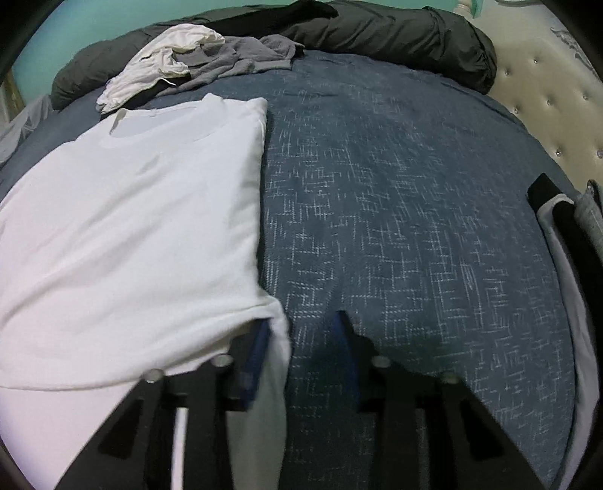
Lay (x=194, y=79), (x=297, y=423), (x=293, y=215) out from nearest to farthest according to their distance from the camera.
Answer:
(x=297, y=423), (x=293, y=215), (x=194, y=79)

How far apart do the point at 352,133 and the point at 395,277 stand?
0.16m

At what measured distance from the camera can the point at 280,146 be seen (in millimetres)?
190

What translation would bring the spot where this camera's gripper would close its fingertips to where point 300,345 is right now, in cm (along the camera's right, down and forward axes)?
(-0.2, 0.6, -2.1)

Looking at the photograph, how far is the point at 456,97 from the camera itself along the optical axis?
0.34 metres

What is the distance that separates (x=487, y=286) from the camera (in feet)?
0.40

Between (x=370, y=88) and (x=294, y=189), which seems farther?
(x=370, y=88)

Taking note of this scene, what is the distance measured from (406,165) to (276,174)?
0.388 ft

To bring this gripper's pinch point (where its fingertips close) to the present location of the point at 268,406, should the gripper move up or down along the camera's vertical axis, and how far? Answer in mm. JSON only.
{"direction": "down", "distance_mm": 30}

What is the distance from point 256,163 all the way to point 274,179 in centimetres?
2.1

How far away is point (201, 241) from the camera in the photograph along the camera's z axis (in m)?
0.12

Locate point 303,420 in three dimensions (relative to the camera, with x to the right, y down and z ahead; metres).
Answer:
(0.001, 0.075, 0.089)

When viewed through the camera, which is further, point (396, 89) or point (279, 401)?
point (396, 89)

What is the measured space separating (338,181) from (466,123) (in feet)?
1.05

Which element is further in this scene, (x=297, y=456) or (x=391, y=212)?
(x=391, y=212)

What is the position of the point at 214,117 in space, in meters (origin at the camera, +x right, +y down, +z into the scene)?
(-0.097, -0.157, 0.210)

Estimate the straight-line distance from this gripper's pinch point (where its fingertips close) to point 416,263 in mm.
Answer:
78

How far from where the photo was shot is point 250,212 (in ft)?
0.46

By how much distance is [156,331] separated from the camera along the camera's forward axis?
10.0 cm

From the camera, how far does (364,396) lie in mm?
63

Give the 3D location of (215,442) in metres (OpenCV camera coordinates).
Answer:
(-0.022, 0.046, 0.042)

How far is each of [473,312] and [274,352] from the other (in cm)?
12.1

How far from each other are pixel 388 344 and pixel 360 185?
0.12m

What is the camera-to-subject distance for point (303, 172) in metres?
0.17

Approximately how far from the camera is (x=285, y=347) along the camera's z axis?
106 mm

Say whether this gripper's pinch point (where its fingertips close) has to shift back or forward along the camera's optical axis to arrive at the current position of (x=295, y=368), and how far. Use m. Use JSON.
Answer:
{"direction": "back", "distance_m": 0.028}

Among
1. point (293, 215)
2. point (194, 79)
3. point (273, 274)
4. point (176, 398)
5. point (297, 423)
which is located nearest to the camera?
point (176, 398)
